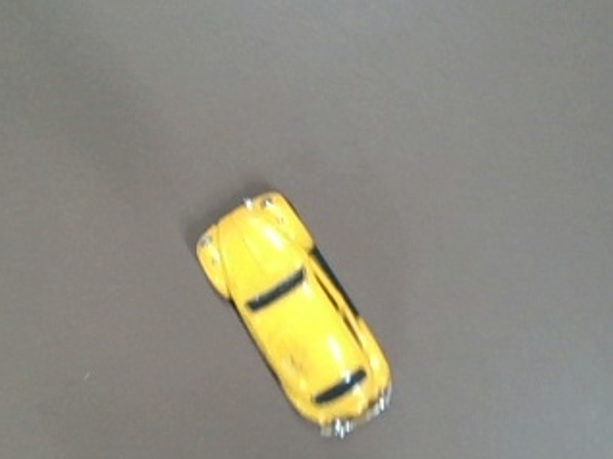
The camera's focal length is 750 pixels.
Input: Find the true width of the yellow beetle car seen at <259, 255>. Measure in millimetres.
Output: 42 millimetres.
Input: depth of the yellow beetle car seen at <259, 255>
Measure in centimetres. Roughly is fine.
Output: 30 centimetres.
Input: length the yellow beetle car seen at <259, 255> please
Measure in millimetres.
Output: 109 millimetres.
